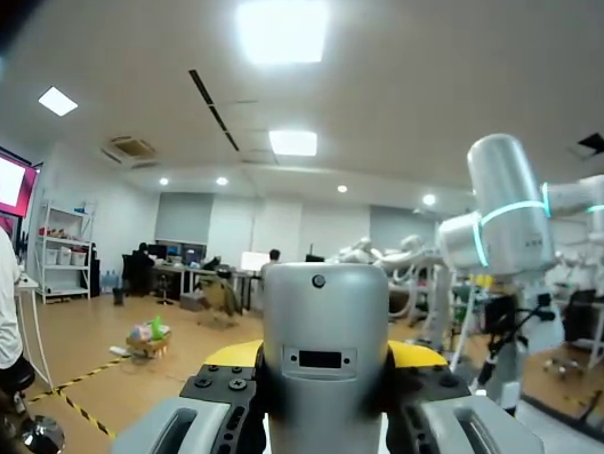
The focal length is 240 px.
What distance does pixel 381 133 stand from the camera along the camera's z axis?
266.0cm

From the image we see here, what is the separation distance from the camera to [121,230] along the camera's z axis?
4123 mm

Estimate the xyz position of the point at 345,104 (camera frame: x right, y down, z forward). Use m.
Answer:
(0.411, -1.258, 2.227)

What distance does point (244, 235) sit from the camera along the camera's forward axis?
15.938 ft

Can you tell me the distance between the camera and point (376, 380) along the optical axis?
0.230ft

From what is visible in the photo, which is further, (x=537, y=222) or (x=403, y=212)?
(x=403, y=212)

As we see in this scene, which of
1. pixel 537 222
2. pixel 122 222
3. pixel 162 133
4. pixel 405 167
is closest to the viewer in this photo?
pixel 537 222

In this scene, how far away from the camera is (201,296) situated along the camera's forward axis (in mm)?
3977

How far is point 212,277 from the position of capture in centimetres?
342.5

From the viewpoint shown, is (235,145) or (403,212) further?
(403,212)

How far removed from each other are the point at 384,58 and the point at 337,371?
210.5 centimetres

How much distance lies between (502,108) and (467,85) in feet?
1.746

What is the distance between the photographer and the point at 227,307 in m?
3.227

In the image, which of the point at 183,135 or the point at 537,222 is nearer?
the point at 537,222

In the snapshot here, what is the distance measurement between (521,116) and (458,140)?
931 millimetres

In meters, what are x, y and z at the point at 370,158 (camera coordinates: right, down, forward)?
(0.986, -1.019, 3.360)

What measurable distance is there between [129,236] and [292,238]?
12.053 feet

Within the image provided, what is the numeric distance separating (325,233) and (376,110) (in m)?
2.901

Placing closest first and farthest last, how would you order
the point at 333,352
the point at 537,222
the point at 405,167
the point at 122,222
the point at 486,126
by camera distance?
the point at 333,352 → the point at 537,222 → the point at 486,126 → the point at 405,167 → the point at 122,222

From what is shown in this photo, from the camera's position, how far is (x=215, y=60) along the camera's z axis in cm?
161.7

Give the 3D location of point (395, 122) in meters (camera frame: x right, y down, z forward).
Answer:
(1.019, -1.189, 2.400)

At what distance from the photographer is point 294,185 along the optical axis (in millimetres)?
4569

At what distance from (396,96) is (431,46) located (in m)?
0.726
